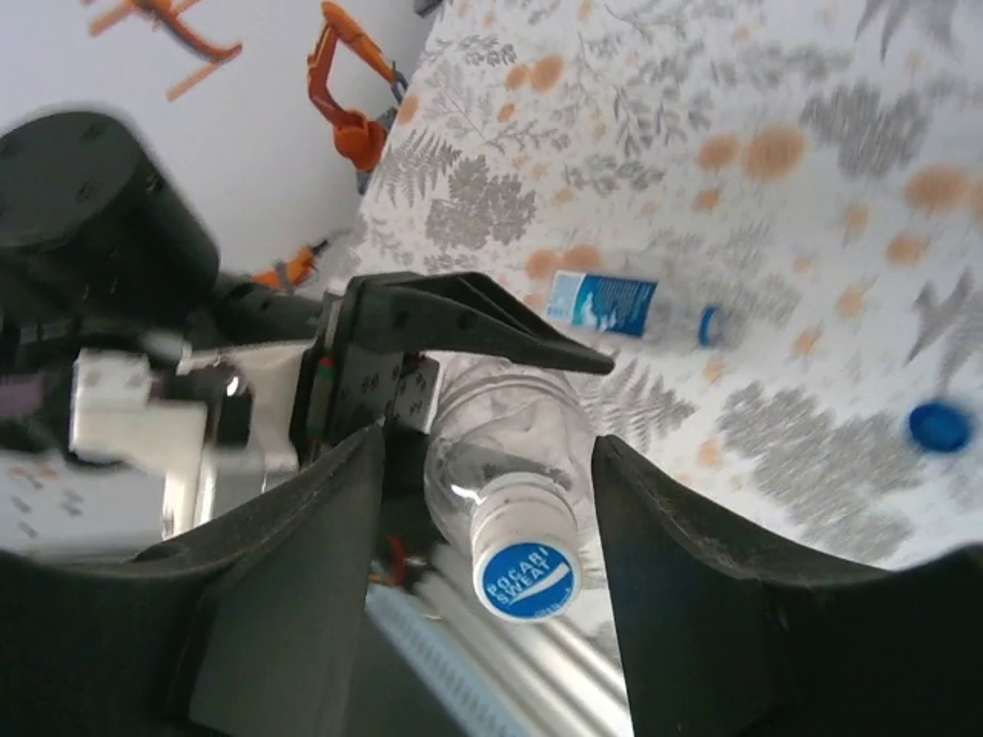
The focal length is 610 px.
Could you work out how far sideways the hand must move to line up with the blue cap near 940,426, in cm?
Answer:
Best guess: 24.7 cm to the right.
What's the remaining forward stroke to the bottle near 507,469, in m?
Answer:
The bottle near 507,469: 0.018 m.
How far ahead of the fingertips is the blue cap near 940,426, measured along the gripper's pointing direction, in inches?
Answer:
About 4.2 in along the axis.
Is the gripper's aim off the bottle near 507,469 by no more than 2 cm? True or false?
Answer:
false
